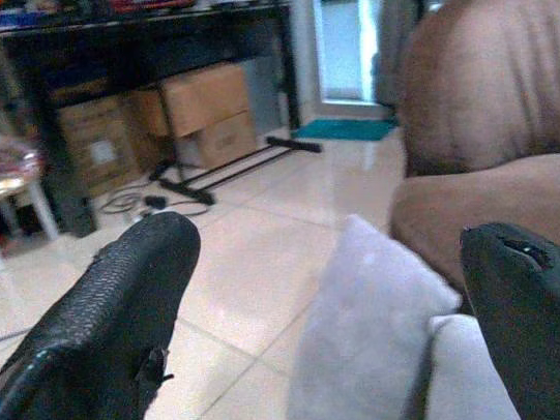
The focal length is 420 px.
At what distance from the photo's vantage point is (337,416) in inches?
22.24

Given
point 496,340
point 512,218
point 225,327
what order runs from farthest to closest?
point 225,327 > point 512,218 > point 496,340

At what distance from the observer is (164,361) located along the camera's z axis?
7.9cm

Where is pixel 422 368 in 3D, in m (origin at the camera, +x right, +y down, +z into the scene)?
(0.167, 0.185, 0.483)

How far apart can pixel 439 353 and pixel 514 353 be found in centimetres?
41.8

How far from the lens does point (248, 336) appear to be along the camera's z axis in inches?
38.32

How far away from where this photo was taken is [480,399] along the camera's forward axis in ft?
1.30

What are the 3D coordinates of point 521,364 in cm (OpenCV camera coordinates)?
(4.5, 2.9, 7.7)

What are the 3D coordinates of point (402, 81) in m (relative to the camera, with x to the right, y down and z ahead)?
(0.215, -0.225, 0.725)

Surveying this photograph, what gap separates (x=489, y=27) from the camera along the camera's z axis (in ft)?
2.30

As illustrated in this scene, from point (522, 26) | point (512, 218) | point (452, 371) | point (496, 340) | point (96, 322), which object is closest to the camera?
point (96, 322)

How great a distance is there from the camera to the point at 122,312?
66mm

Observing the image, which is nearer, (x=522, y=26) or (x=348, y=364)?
(x=348, y=364)

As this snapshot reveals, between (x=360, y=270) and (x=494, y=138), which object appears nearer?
(x=360, y=270)

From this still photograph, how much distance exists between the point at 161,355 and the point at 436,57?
0.72 meters

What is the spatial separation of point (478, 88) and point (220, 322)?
754mm

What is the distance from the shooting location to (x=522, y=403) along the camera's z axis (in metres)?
0.08

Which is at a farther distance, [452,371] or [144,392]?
[452,371]

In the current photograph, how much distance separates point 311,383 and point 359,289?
0.543ft

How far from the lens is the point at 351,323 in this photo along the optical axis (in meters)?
0.55

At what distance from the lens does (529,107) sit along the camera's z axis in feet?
2.42

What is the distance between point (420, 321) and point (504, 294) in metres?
0.43
